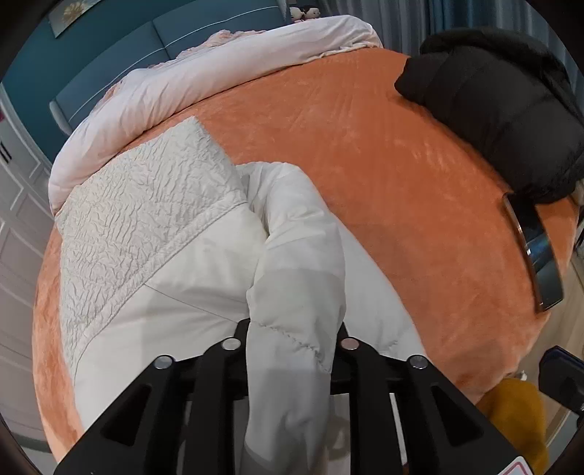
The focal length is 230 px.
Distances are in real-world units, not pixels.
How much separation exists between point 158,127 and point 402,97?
0.766 meters

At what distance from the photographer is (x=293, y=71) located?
614mm

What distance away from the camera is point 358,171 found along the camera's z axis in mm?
283

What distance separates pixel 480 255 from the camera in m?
0.185

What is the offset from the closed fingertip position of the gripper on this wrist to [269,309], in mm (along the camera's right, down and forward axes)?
(-8, -12, -53)

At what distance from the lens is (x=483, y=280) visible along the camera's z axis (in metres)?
0.172

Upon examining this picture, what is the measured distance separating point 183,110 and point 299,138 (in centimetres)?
57.6

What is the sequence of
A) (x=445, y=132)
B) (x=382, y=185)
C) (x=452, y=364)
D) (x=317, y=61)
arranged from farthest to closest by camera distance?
(x=317, y=61), (x=445, y=132), (x=382, y=185), (x=452, y=364)

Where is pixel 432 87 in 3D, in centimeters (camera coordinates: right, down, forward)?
(26.1, -29.5, 28.6)

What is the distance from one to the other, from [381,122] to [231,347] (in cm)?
41.3

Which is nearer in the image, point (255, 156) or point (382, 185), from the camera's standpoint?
point (382, 185)

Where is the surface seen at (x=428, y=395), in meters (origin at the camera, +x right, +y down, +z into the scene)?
(0.040, 0.045, 0.047)

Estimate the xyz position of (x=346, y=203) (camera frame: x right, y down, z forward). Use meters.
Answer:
(0.063, -0.049, 0.259)

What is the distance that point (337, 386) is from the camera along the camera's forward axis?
0.065 metres

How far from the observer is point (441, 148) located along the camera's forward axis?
11.10 inches

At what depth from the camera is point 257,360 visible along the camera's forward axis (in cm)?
6.5

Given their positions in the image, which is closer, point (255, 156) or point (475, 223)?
point (475, 223)

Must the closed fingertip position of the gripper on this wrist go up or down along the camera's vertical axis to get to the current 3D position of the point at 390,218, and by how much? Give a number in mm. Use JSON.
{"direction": "up", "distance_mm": 64}

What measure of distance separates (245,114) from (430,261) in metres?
0.488

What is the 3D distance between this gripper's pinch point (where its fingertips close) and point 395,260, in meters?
0.130

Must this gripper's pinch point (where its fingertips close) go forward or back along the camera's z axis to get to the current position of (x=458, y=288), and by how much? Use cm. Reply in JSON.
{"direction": "forward", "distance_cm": 4.6}

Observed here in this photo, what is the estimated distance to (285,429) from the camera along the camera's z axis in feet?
0.167

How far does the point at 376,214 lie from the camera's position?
24.2 cm

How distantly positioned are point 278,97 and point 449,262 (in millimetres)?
527

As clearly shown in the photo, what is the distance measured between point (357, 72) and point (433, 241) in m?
0.604

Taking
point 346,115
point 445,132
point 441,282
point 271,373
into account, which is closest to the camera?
point 271,373

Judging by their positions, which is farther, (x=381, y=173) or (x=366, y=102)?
(x=366, y=102)
